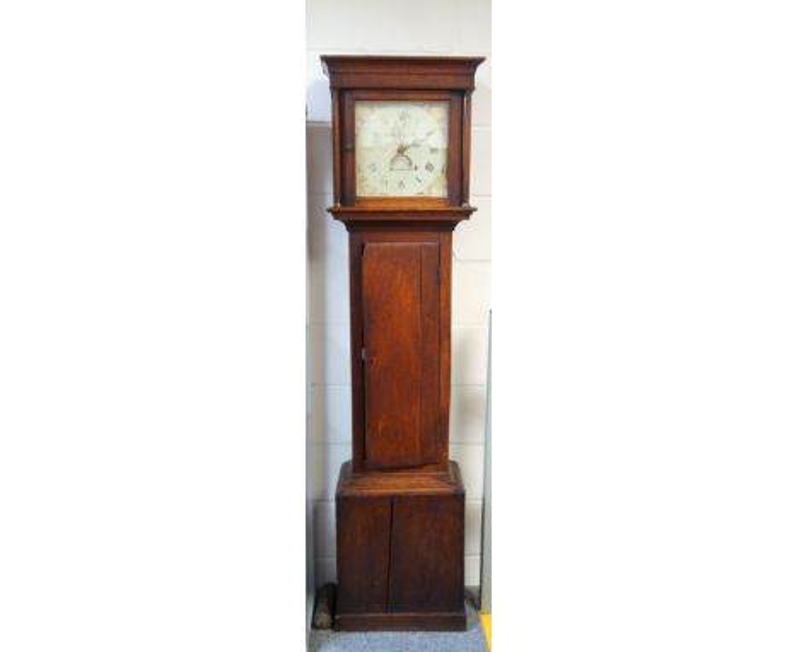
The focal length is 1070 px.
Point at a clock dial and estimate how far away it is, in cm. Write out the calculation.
Location: (402, 147)
Edges: (395, 195), (407, 101)
Size in the image = sqrt((407 - 395)^2 + (195 - 101)^2) = 95 px
Physical size: about 31.3 cm
Depth = focal length * physical size / size in the image = 1070 * 31.3 / 95 = 352.5 cm
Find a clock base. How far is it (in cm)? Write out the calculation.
Location: (400, 552)
Edges: (400, 471), (400, 630)
Size in the image = 630 - 471 = 159 px
Physical size: about 53.5 cm
Depth = focal length * physical size / size in the image = 1070 * 53.5 / 159 = 360.0 cm
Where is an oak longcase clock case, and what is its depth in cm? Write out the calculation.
Location: (400, 333)
Edges: (400, 57), (400, 625)
Size in the image = 625 - 57 = 568 px
Physical size: about 189.0 cm
Depth = focal length * physical size / size in the image = 1070 * 189.0 / 568 = 356.0 cm
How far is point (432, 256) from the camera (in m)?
3.561
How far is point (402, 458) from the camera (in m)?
3.629
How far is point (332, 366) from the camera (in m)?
3.915
